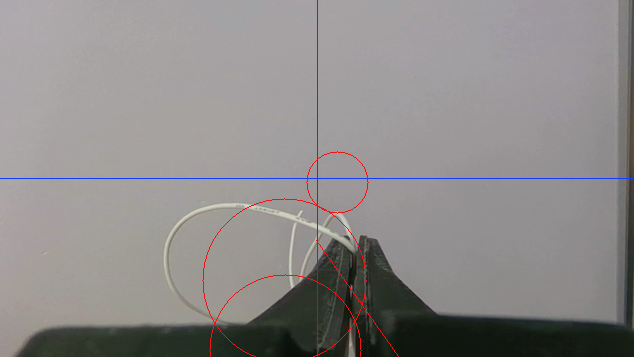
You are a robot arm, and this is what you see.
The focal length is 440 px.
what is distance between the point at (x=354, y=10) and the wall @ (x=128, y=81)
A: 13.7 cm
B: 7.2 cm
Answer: A: 13.7 cm
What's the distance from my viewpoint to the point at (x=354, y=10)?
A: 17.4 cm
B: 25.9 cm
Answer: B: 25.9 cm
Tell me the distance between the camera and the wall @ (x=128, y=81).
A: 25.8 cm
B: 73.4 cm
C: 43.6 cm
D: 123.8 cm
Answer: A: 25.8 cm
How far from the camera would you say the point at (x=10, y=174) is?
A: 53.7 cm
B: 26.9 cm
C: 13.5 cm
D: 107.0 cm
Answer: B: 26.9 cm
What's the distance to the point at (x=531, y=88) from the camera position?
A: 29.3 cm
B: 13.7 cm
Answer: A: 29.3 cm
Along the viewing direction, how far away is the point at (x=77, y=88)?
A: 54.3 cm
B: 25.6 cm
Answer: B: 25.6 cm
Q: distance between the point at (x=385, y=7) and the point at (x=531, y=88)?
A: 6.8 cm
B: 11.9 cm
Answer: B: 11.9 cm
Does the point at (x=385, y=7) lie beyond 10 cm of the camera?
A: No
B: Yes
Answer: B: Yes
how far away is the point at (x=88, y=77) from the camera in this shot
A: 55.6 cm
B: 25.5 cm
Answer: B: 25.5 cm
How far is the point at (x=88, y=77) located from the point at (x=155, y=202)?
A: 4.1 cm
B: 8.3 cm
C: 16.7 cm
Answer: B: 8.3 cm
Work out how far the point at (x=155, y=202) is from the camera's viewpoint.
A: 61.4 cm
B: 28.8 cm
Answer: B: 28.8 cm
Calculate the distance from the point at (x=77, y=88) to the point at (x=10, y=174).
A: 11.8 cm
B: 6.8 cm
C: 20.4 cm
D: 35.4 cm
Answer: B: 6.8 cm
